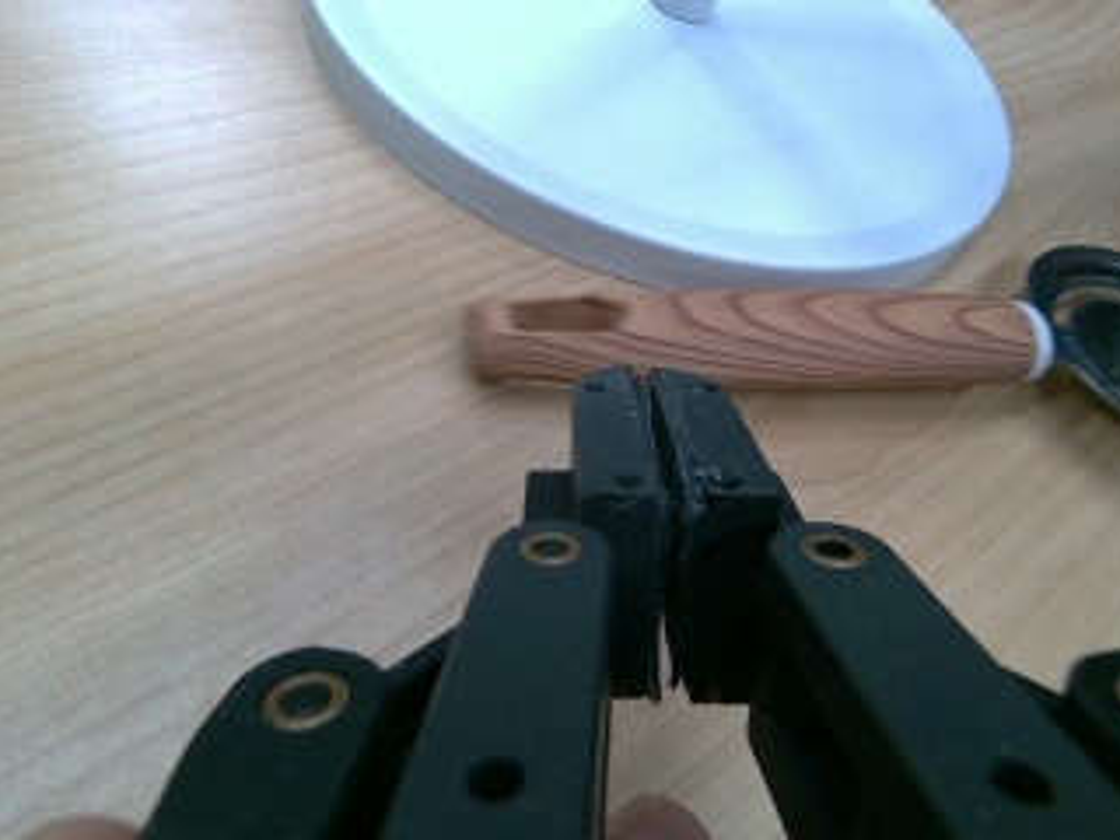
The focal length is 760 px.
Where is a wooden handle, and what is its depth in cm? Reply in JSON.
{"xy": [754, 341], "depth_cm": 14.2}
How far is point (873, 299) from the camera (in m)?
0.152
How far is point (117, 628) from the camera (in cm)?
10.5
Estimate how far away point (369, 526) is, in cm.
12.2
